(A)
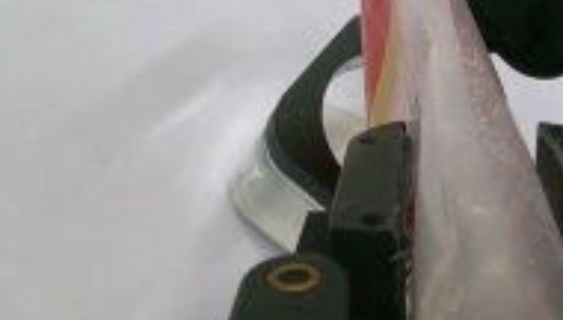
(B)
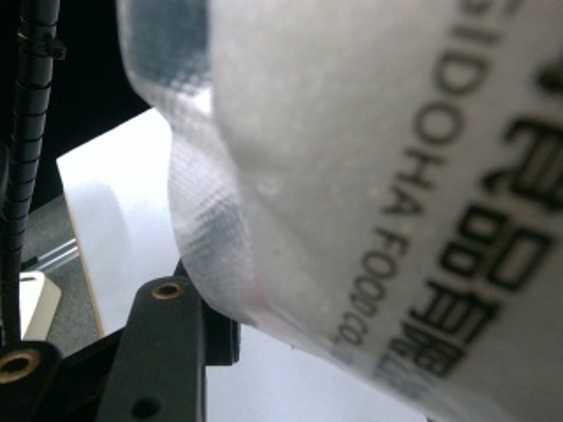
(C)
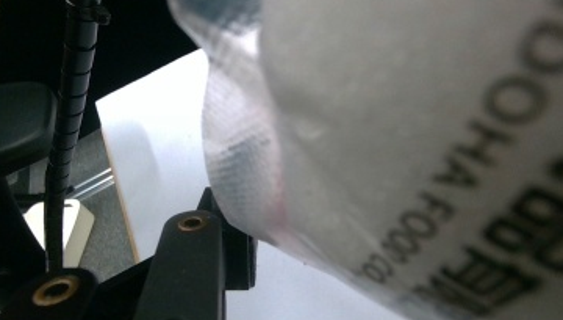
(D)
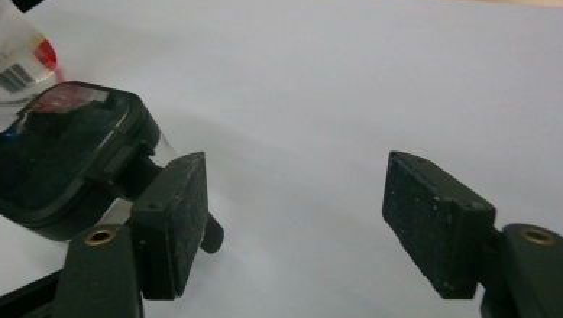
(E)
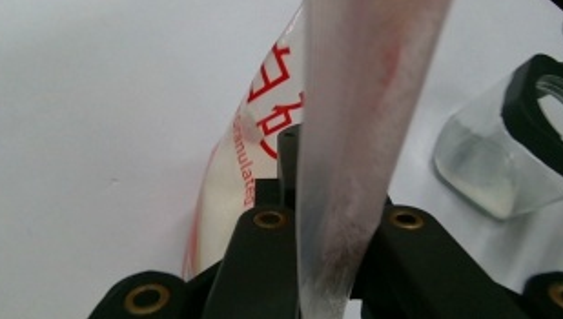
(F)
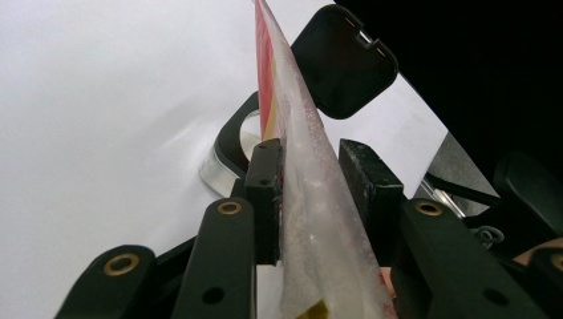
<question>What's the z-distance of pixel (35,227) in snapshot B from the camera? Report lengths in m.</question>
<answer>Pixel (35,227) in snapshot B lies at roughly 1.28m from the camera.</answer>
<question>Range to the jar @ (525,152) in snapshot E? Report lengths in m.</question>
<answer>Measured from the camera, the jar @ (525,152) in snapshot E is 0.24m away.</answer>
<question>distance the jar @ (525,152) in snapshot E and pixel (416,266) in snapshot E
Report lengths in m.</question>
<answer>As the crow flies, the jar @ (525,152) in snapshot E to pixel (416,266) in snapshot E is 0.21m.</answer>
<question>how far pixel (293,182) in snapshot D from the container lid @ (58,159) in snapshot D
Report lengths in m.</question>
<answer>The distance of pixel (293,182) in snapshot D from the container lid @ (58,159) in snapshot D is about 0.13m.</answer>
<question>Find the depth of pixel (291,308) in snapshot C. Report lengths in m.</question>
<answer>Measured from the camera, pixel (291,308) in snapshot C is 0.21m away.</answer>
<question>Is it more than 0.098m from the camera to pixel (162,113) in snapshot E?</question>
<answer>Yes.</answer>
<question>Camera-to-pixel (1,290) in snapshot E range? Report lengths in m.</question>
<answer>The distance from the camera to pixel (1,290) in snapshot E is 0.17m.</answer>
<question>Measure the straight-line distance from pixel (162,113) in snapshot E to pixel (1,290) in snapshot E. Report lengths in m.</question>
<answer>The direct distance between pixel (162,113) in snapshot E and pixel (1,290) in snapshot E works out to 0.12m.</answer>
